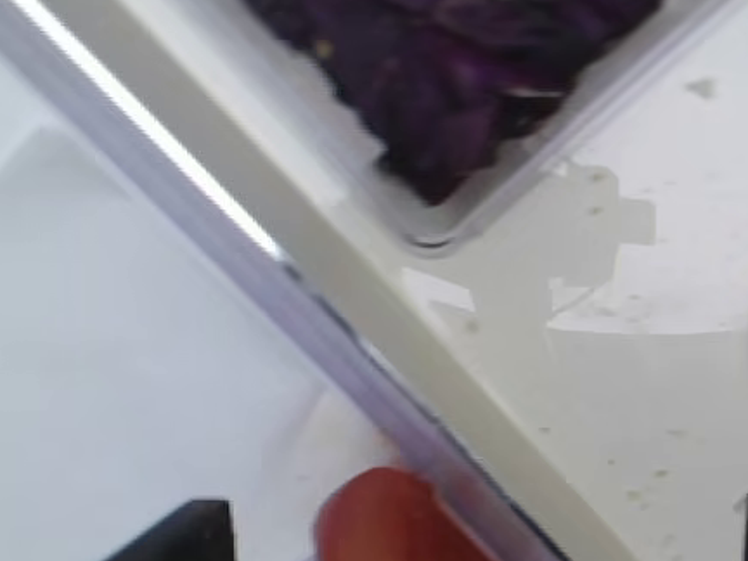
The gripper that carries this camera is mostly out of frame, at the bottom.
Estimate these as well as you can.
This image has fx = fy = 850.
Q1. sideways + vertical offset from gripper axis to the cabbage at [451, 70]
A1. left 0.3 inches, up 2.4 inches

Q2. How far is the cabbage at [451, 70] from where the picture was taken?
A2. 7.1 inches

